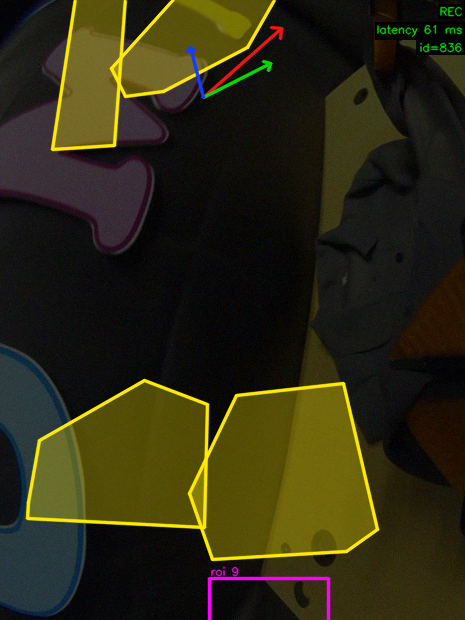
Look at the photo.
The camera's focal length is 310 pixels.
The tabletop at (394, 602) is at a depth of 16.4 cm.
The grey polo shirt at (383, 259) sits 35.6 cm from the camera.
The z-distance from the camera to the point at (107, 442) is 24.9 cm.
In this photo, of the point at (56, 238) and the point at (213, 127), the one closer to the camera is the point at (56, 238).
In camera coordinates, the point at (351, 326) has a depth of 36.8 cm.
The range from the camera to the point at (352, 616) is 20.0 cm.
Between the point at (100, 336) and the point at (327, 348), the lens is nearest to the point at (100, 336).
